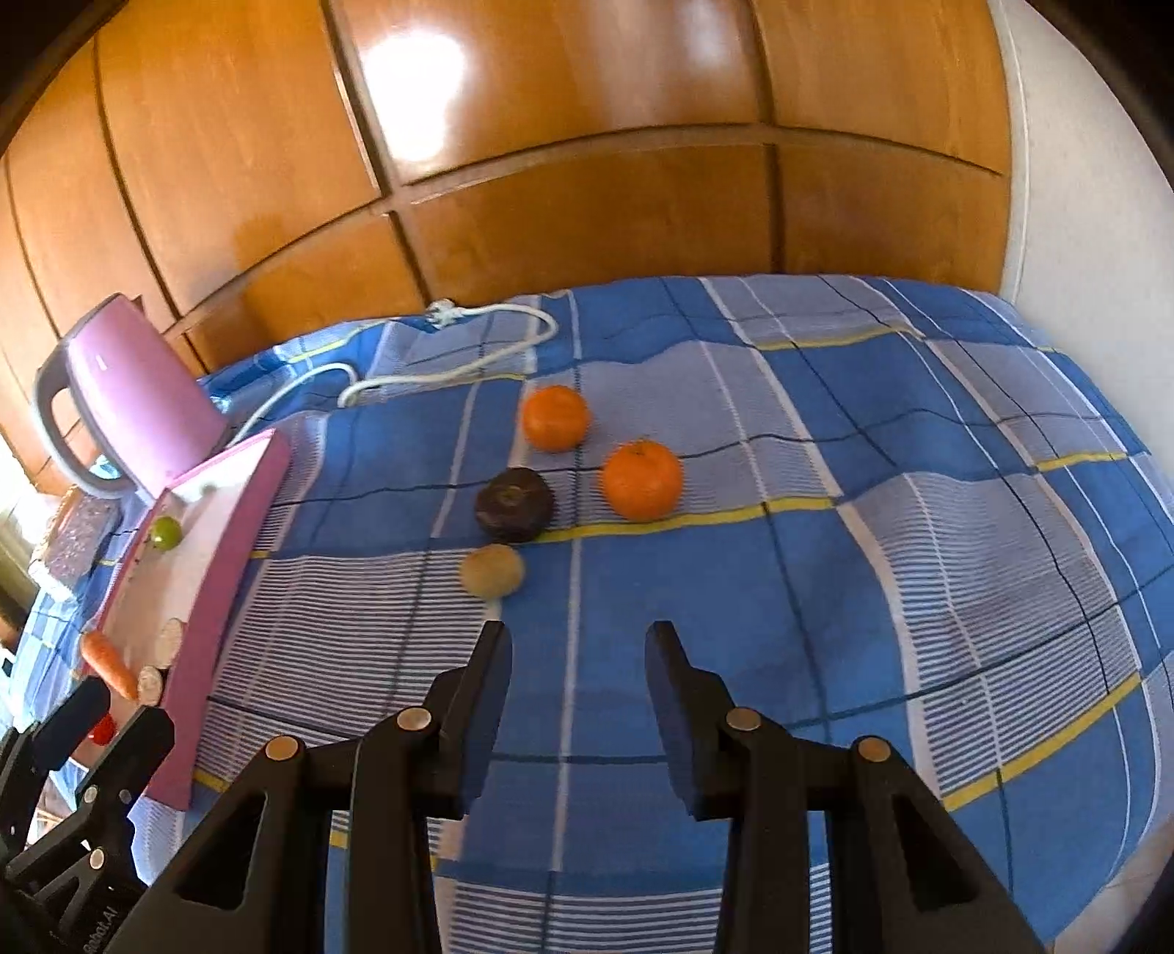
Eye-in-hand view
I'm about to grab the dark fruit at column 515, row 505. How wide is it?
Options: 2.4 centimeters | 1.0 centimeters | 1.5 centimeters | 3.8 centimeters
3.8 centimeters
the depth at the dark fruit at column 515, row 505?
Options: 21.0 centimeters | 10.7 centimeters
21.0 centimeters
